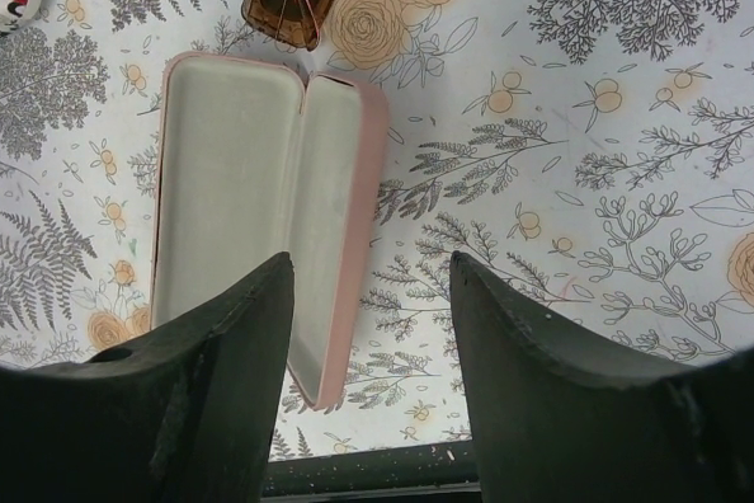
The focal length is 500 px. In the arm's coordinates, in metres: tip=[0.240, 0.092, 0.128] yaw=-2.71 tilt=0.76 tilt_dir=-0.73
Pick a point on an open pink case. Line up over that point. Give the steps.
Open pink case: pixel (268, 198)
Spot straight below the gripper: (453, 202)
Gap right in the picture ~ -0.106 m
Gap up in the picture ~ -0.003 m
Picture right, in the arm's axes = (cos(yaw), sin(yaw)) = (cos(-2.71), sin(-2.71)) = (-0.908, -0.418)
Picture up, in the arm's axes = (-sin(yaw), cos(yaw)) = (0.418, -0.908)
Move = gap right * picture right + gap up * picture up = -0.106 * (-0.908, -0.418) + (-0.003) * (0.418, -0.908) = (0.095, 0.047) m
New position = tip + move = (0.240, 0.092) + (0.095, 0.047) = (0.335, 0.139) m
Distance to move = sqrt(0.095**2 + 0.047**2) = 0.106 m
Lined up already (within 0.02 m)? 0.106 >= 0.02, so no
